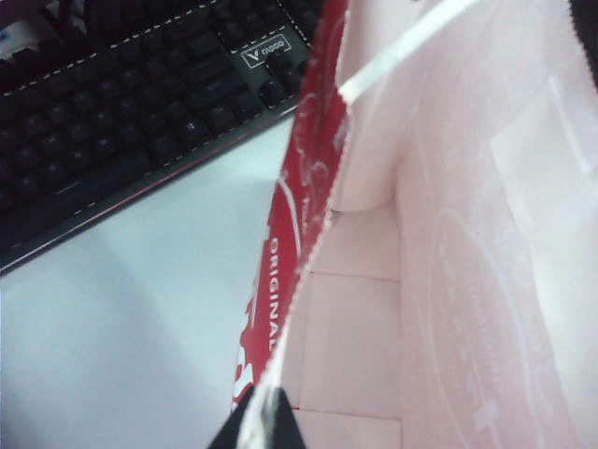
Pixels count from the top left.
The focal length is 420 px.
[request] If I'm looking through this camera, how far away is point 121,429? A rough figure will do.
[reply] about 11 inches
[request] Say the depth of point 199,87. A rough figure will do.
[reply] about 14 inches
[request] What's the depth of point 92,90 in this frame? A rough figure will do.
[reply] about 13 inches
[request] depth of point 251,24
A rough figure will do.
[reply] about 15 inches
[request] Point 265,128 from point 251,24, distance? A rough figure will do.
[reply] about 4 inches
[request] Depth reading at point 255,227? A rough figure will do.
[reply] about 14 inches
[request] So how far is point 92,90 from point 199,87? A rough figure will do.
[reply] about 3 inches
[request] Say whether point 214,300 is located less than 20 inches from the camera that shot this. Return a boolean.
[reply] true
